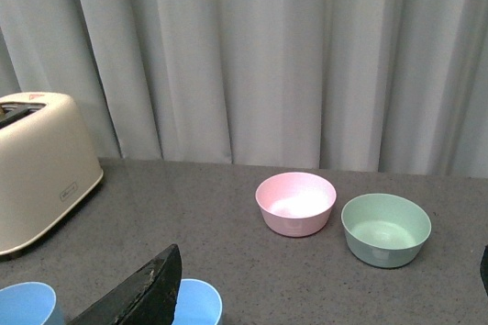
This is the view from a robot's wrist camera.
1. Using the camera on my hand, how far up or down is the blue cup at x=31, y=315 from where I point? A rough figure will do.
down: 0.23 metres
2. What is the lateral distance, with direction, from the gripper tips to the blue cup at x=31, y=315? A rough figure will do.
left: 0.27 metres
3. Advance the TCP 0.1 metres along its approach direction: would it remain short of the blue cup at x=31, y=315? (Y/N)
Y
